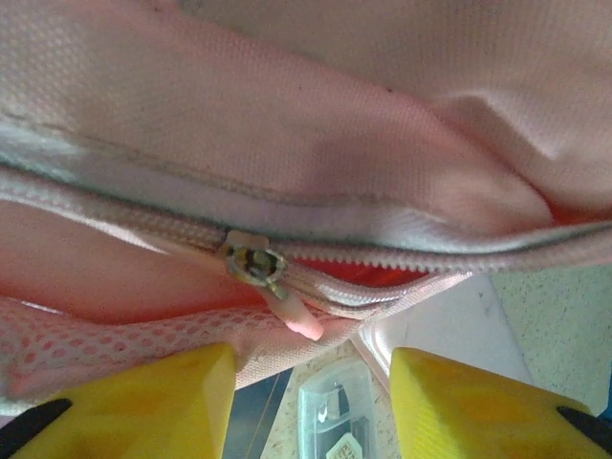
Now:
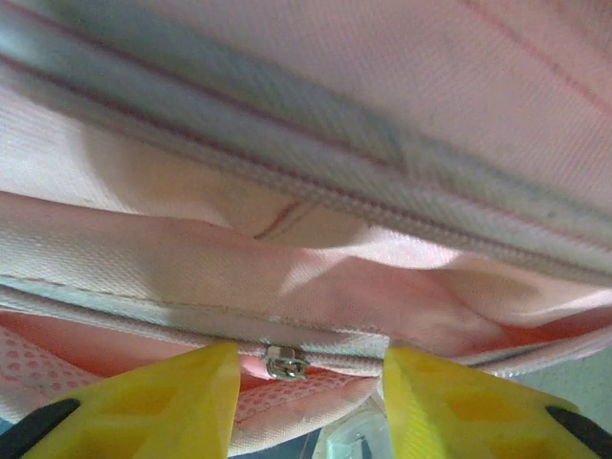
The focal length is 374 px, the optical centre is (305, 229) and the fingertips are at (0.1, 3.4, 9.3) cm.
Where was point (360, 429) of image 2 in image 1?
[337, 378]
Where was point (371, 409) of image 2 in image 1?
[350, 356]
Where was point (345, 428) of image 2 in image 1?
[321, 376]
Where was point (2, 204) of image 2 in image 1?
out of view
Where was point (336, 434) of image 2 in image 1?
[309, 382]
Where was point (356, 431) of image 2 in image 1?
[333, 380]
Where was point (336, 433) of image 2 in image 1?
[309, 381]
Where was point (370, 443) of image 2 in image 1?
[348, 392]
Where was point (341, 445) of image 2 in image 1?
[315, 394]
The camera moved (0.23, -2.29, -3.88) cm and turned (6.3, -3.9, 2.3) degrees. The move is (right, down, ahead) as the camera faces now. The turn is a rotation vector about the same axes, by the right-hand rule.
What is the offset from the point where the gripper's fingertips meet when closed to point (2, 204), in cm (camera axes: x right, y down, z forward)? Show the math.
In image 1: out of view, so can't triangulate
Depth by eye ≈ 7.5 cm
Right of the camera = (x - centre x) * depth / focal length = (2 - 305) * 7.5 / 374 = -6.1 cm
Down from the camera = (y - centre y) * depth / focal length = (204 - 229) * 7.5 / 374 = -0.5 cm
Offset = (right, down, depth) - fingertips = (-6.1, -0.5, 7.5) - (0.1, 3.4, 9.3) = (-6.2, -3.9, -1.8) cm
Between the fingers? no
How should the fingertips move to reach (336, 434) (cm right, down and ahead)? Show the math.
In image 1: (309, 382)
Lens distortion: small
Without the rotation = (309, 382) rotated by (-6.3, 3.9, -2.3) degrees = (343, 432)
Shift in x = 343 - 336 = 7 px, too small to triangulate
Depth by eye ≈ 21.8 cm
Right of the camera ≈ 1.8 cm
Down from the camera ≈ 12.1 cm
Offset = (right, down, depth) - fingertips = (1.8, 12.1, 21.8) - (0.1, 3.4, 9.3) = (1.7, 8.7, 12.5) cm
Between the fingers? no
